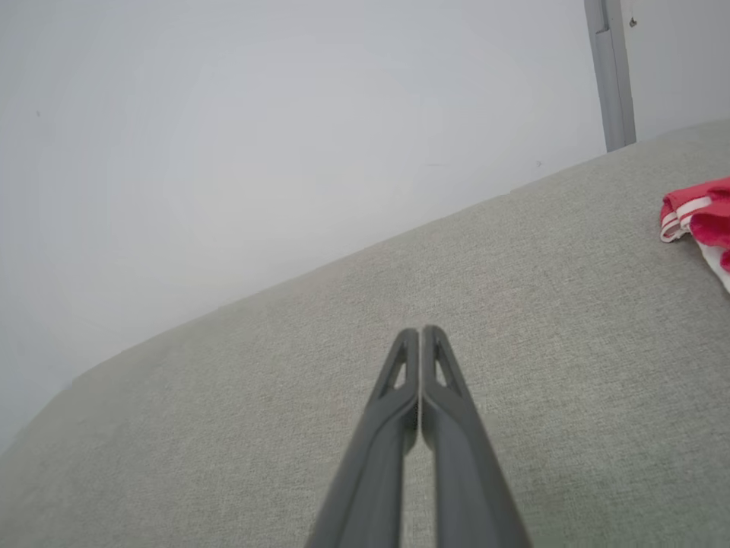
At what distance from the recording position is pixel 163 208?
0.671 metres

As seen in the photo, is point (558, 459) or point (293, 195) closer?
point (558, 459)

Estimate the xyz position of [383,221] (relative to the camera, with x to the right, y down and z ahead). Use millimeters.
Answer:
(32, -89, 640)

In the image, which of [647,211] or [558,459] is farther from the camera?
[647,211]

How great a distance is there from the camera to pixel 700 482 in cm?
13.2

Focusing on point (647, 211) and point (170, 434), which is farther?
point (170, 434)

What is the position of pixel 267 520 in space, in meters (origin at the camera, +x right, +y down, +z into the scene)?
(-0.057, 0.146, 0.228)

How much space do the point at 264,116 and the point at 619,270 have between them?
1.715 feet

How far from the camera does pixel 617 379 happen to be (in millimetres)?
178

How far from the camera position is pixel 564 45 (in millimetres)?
475

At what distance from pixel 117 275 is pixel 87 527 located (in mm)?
544

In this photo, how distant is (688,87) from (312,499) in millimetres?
690

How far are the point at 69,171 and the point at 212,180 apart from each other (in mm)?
235

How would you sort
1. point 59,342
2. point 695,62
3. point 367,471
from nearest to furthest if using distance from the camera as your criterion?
point 367,471
point 695,62
point 59,342

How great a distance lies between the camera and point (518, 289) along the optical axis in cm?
26.1

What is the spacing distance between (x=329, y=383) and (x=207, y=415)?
12.6 cm

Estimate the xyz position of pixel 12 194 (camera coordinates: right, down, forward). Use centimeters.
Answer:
(-59.8, -13.5, 68.5)

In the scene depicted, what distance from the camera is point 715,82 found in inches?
18.39

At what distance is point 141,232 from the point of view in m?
0.701

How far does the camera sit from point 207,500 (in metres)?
0.262

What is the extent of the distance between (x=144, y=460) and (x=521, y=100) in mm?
608

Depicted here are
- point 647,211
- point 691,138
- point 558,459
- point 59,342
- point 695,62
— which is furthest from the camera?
point 59,342

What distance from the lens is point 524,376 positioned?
0.206 m
